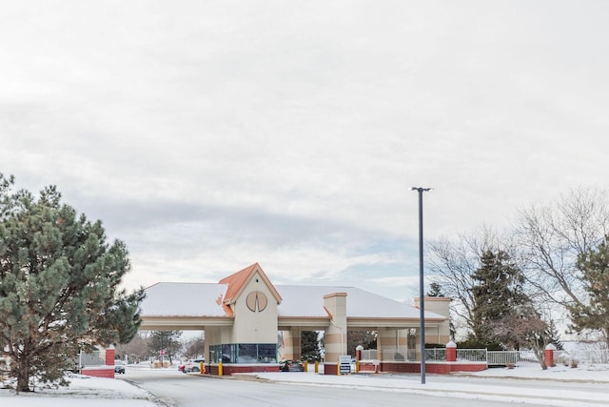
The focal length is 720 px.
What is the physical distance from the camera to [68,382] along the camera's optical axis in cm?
2591

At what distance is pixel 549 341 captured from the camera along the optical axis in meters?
59.5

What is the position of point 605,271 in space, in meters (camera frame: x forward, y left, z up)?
(41.19, -17.28, -3.88)

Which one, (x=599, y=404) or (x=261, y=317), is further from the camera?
(x=261, y=317)

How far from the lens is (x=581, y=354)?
4850 cm

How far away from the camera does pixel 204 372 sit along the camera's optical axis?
61.1 meters

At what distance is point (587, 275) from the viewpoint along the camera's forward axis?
4272 cm

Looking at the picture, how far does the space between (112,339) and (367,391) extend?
34.1 ft

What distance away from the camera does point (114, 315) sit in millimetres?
25906

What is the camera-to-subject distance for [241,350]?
54.7m

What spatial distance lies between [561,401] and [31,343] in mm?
17417

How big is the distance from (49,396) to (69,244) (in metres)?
5.15

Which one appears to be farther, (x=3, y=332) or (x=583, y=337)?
(x=583, y=337)

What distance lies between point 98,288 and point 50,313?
2015 mm

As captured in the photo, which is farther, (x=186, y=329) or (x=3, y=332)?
(x=186, y=329)

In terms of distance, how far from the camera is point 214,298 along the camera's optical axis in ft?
193

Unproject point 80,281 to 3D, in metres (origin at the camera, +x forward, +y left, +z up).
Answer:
(24.53, 7.66, -2.67)

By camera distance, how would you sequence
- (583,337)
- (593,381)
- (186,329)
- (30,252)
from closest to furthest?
(30,252)
(593,381)
(583,337)
(186,329)

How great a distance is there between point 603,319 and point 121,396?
93.7 feet

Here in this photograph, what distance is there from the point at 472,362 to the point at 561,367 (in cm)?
642

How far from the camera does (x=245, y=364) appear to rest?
54.2 metres

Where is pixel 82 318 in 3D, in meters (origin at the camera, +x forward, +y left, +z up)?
(23.67, 7.33, -3.80)

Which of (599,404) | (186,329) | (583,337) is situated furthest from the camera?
(186,329)
